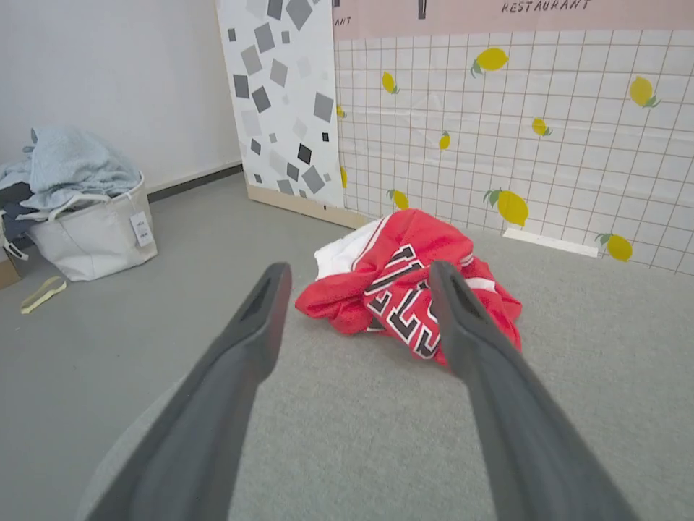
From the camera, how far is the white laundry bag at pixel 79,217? 108.4cm.
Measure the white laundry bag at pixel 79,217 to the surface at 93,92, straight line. 66.0cm.
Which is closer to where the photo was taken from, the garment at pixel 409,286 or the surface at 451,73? The garment at pixel 409,286.
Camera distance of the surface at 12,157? 124.6cm.
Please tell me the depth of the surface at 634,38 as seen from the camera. 66.7cm.
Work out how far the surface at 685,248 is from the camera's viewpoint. 77.6cm.
